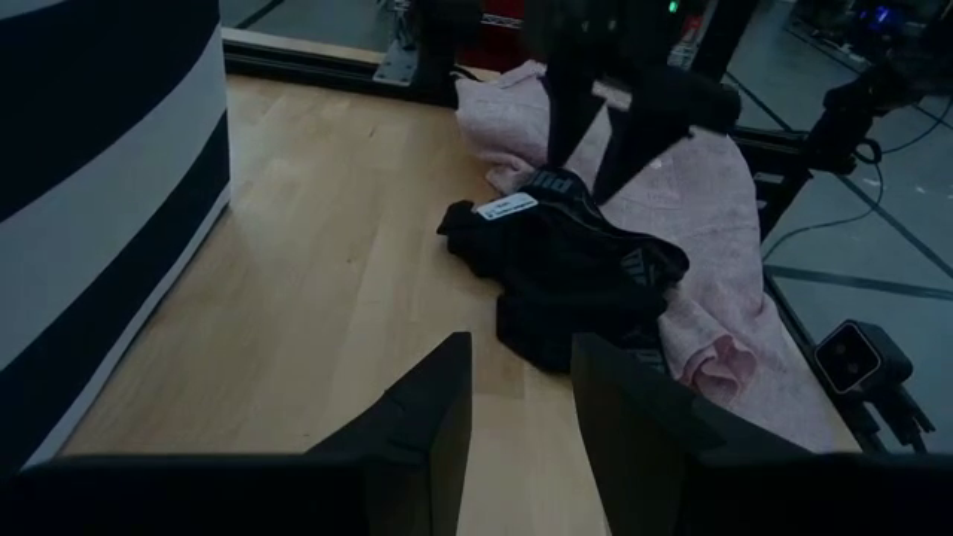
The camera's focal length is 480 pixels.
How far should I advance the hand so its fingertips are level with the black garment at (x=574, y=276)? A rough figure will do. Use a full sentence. To be level with the black garment at (x=574, y=276), the gripper must still advance 10in.
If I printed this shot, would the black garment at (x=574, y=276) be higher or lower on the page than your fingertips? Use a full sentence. The black garment at (x=574, y=276) is higher in the shot.
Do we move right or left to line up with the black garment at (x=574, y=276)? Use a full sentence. The side of the gripper that the black garment at (x=574, y=276) is on is the right.
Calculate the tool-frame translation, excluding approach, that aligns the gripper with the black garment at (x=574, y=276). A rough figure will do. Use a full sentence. In the gripper's own frame, pointing the fingers straight at the black garment at (x=574, y=276) calls for a shift of 2in right and 3in down.
